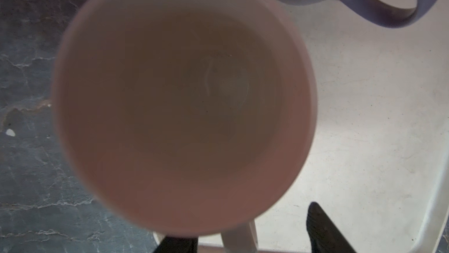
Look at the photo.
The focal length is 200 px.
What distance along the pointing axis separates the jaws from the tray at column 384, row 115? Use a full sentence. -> The forward offset of the tray at column 384, row 115 from the gripper's fingertips along the approach axis is 92 mm.
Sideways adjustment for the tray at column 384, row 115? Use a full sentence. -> Compared with the fingertips, the tray at column 384, row 115 sits off to the side by 120 mm to the right.
